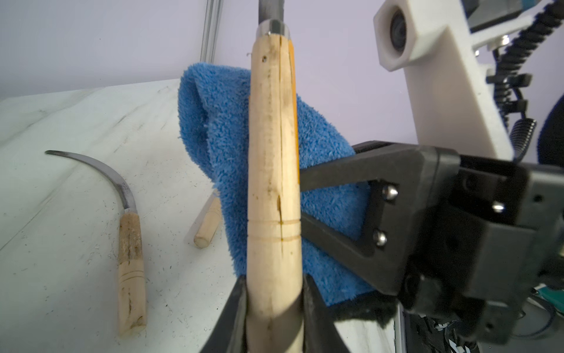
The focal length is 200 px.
1. Give me the range from the camera to the point at (137, 215). (in inches) Roughly is fine.
Approx. 10 in
2. Which is at less depth: the point at (251, 174) or the point at (172, 211)?
The point at (251, 174)
3. Is the point at (443, 40) at a shallower depth than the point at (102, 270)? Write 1 for yes and 0 for no.
1
